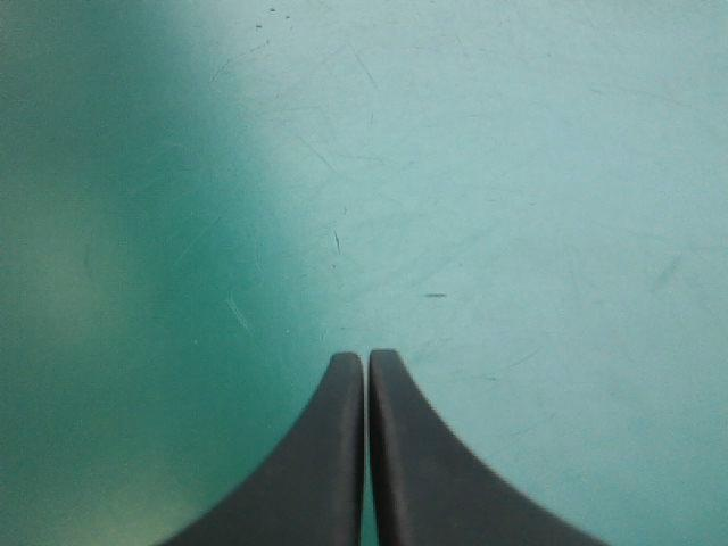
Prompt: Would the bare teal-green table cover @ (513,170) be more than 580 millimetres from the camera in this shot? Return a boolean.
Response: False

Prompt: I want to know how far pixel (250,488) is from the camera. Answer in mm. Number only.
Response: 70

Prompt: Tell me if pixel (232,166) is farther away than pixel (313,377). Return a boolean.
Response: True

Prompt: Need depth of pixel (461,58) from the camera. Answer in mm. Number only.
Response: 289

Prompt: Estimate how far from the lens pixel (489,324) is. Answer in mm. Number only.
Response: 236

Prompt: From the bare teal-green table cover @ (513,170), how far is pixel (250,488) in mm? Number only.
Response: 221

